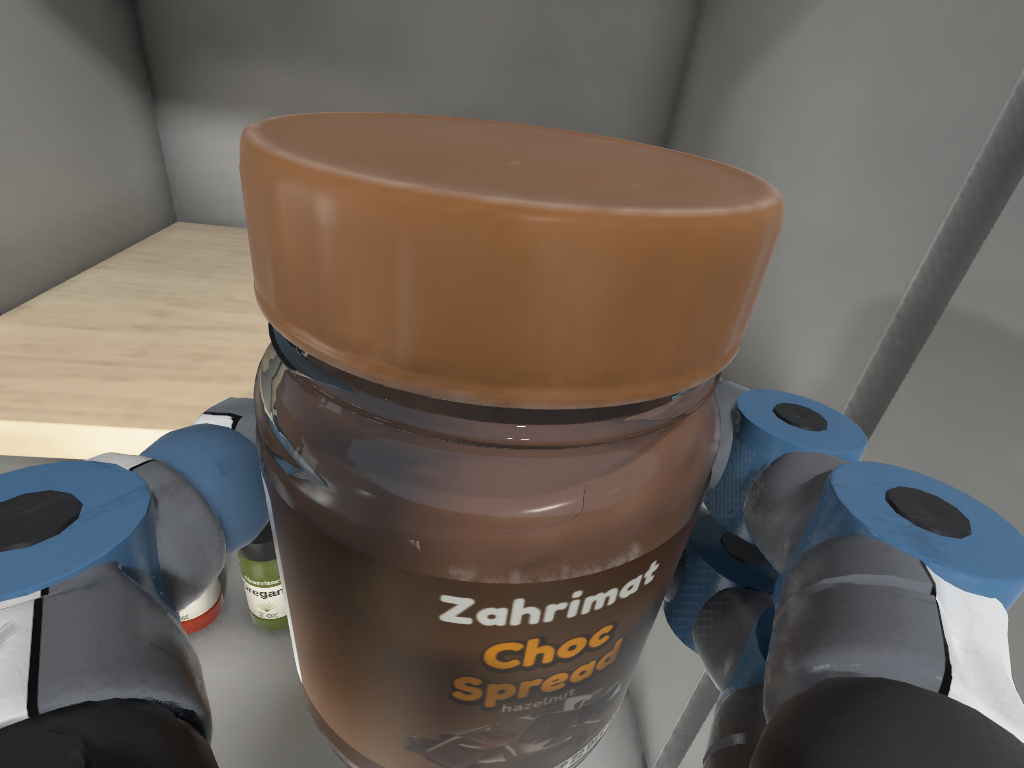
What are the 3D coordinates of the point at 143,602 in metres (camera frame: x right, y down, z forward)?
(-0.043, 0.026, 0.062)

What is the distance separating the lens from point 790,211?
0.838 ft

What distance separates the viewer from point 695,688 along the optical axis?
315 mm

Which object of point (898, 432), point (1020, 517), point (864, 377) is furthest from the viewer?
point (864, 377)

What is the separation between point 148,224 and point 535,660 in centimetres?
45.4

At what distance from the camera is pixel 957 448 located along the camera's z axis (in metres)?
0.158

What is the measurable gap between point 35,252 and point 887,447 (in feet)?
1.384

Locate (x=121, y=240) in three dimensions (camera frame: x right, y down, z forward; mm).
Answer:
(-272, -100, 366)

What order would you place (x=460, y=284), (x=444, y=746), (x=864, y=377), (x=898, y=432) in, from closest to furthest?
(x=460, y=284)
(x=444, y=746)
(x=898, y=432)
(x=864, y=377)

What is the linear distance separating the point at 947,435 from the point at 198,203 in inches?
19.66

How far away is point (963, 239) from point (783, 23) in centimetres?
16.9

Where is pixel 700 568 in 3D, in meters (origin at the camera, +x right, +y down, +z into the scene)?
(0.036, 0.036, 0.102)

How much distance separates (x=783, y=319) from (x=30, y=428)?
328mm

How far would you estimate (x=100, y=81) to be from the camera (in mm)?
335

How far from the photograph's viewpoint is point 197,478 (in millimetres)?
84

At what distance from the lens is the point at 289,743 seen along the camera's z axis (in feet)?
1.180

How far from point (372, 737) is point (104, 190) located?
1.314 ft

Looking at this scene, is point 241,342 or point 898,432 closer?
point 898,432

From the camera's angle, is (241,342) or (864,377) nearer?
(864,377)

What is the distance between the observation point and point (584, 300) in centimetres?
4.9

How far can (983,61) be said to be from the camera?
164mm

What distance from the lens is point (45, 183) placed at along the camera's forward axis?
297 millimetres
